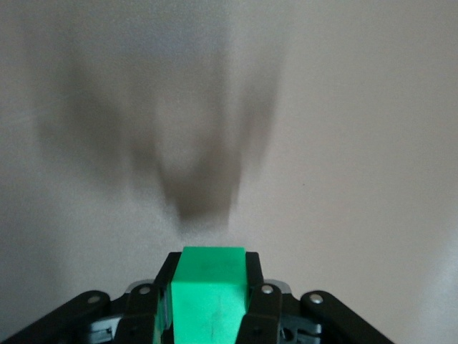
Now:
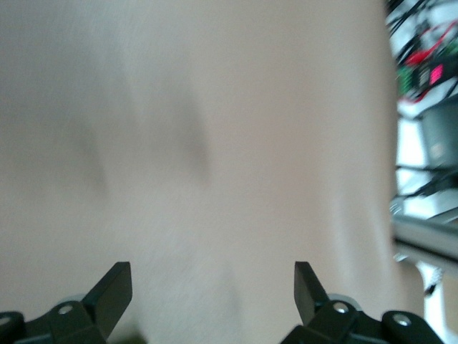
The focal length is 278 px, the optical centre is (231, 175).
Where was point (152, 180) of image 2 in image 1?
[279, 89]
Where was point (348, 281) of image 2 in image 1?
[434, 291]
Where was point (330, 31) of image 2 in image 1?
out of view
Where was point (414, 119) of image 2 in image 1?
out of view
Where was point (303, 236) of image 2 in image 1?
[414, 226]
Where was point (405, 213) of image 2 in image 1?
out of view
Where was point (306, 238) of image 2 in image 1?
[417, 229]
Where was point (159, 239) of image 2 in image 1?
[257, 168]
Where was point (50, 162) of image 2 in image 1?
[162, 12]
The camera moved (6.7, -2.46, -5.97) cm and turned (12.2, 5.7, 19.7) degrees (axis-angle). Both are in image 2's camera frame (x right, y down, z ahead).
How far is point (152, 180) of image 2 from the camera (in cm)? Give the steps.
Same point in image 1: (279, 89)
Lens distortion: small
With the camera's turn undone = (279, 89) rotated by (-12.2, -5.7, -19.7) degrees = (230, 144)
Shift in x = 230 - 152 = 78 px
Pixels from centre = 230 - 231 = -1 px
Depth = (focal length × move right - pixels from centre × move ahead) / shift = (278 × 6.7 - (-1) × (-5.97)) / 78 = (1862.6 - 5.97) / 78 = 1856.63 / 78 = 23.8 cm
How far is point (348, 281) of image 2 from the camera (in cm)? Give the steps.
Same point in image 1: (434, 291)
Lens distortion: small
With the camera's turn undone = (434, 291) rotated by (-12.2, -5.7, -19.7) degrees = (446, 279)
Shift in x = 446 - 348 = 98 px
Pixels from centre = 446 - 231 = 215 px
Depth = (focal length × move right - pixels from centre × move ahead) / shift = (278 × 6.7 - 215 × (-5.97)) / 98 = (1862.6 - (-1283.55)) / 98 = 3146.15 / 98 = 32.1 cm
